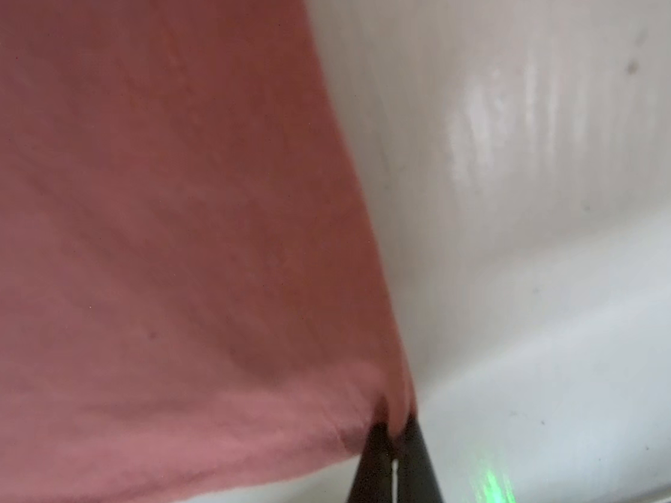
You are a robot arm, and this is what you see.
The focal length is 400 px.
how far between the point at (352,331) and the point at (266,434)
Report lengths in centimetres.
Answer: 3.4
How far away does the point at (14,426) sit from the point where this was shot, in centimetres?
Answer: 8.2
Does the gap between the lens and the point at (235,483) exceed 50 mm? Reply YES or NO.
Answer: YES
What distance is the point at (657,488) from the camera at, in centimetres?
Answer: 16.5
